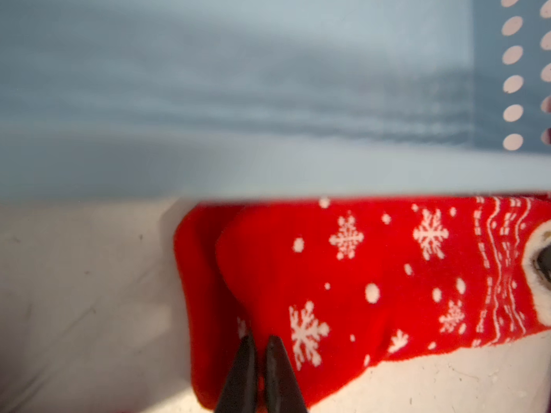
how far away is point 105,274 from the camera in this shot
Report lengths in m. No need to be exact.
0.09 m
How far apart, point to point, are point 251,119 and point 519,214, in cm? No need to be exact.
17 cm
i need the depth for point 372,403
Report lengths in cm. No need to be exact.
14 cm
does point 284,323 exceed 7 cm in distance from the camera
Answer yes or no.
Yes
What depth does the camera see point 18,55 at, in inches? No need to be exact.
3 in
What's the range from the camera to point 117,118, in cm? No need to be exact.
9 cm
